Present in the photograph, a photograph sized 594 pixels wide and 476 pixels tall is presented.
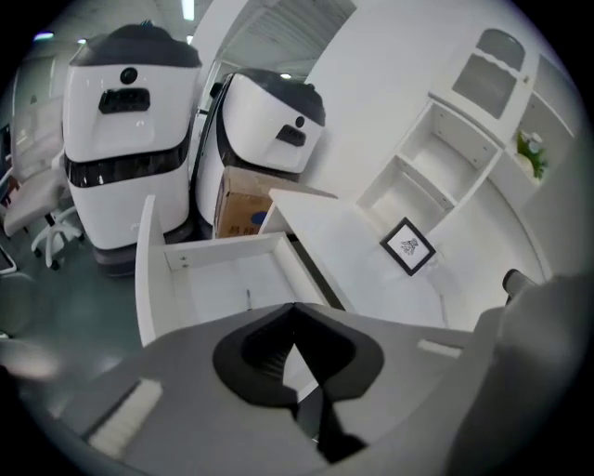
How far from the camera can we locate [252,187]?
0.418 m

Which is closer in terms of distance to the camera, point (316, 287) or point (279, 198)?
point (279, 198)

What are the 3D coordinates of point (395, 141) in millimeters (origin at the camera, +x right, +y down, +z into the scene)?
(522, -475, 539)

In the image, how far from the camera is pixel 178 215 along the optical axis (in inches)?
24.26

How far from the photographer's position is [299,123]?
1.760 ft

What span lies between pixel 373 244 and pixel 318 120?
0.657 meters

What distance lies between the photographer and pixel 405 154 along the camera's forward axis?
401mm

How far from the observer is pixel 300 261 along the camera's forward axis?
36.1 cm

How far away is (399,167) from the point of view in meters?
0.473

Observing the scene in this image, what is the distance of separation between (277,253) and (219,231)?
0.218m

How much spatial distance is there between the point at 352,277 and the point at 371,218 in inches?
14.20

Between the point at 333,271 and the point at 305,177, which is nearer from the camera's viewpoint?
the point at 333,271

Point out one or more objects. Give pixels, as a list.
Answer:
- drawer [147, 270]

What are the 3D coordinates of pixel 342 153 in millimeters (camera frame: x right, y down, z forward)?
(307, -503, 769)

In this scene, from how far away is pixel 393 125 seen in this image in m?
0.524

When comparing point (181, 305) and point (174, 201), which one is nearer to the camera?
point (181, 305)

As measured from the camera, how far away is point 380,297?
0.225 metres

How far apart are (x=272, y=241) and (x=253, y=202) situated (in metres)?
0.139
